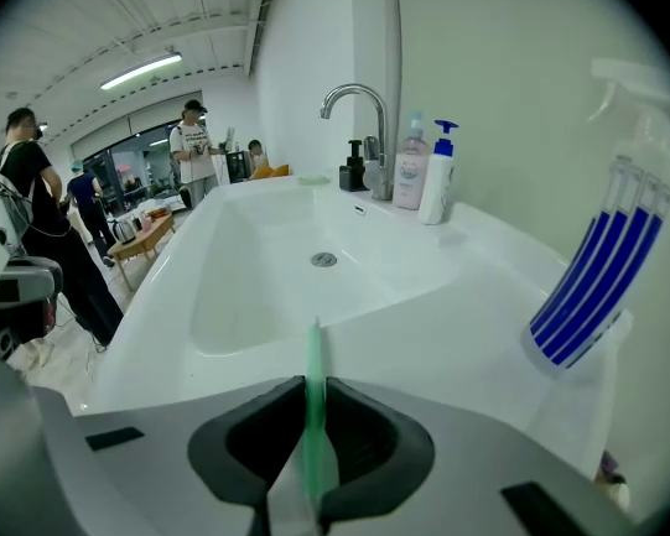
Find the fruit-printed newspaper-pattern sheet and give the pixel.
not found
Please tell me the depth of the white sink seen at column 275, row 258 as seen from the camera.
19.0 in
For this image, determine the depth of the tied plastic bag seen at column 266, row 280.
not in the image
